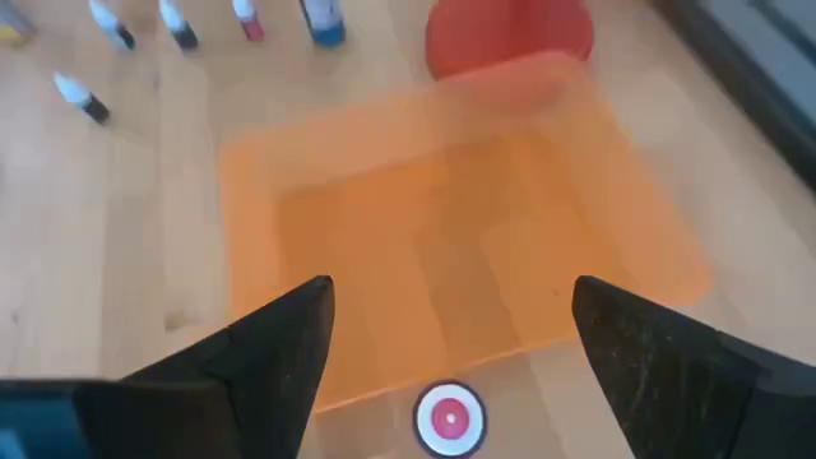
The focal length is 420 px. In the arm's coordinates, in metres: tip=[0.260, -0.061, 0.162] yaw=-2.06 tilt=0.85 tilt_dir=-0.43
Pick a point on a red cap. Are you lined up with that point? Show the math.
Red cap: pixel (449, 418)
Where the gripper would land if lowered vertically: (443, 387)
Offset right in the image ~ 0.003 m
Offset up in the image ~ -0.019 m
Image right, in the arm's axes = (cos(yaw), sin(yaw)) = (cos(-2.06), sin(-2.06)) = (-0.470, -0.883)
Image up, in the arm's axes = (-sin(yaw), cos(yaw)) = (0.883, -0.470)
Move = offset right * image right + offset up * image up = 0.003 * (-0.470, -0.883) + (-0.019) * (0.883, -0.470) = (-0.018, 0.006) m
Target = tip + move = (0.260, -0.061) + (-0.018, 0.006) = (0.242, -0.055) m
Distance to move = sqrt((-0.018)**2 + 0.006**2) = 0.019 m
Lined up (within 0.02 m)? 0.019 < 0.02, so yes
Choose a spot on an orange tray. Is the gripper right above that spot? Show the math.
Orange tray: pixel (445, 242)
Where the gripper would land if lowered vertically: (443, 387)
Offset right in the image ~ 0.006 m
Offset up in the image ~ 0.098 m
Image right, in the arm's axes = (cos(yaw), sin(yaw)) = (cos(-2.06), sin(-2.06)) = (-0.470, -0.883)
Image up, in the arm's axes = (-sin(yaw), cos(yaw)) = (0.883, -0.470)
Move = offset right * image right + offset up * image up = 0.006 * (-0.470, -0.883) + 0.098 * (0.883, -0.470) = (0.084, -0.051) m
Target = tip + move = (0.260, -0.061) + (0.084, -0.051) = (0.344, -0.112) m
Distance to move = sqrt(0.084**2 + (-0.051)**2) = 0.098 m
Lined up (within 0.02 m)? 0.098 >= 0.02, so no
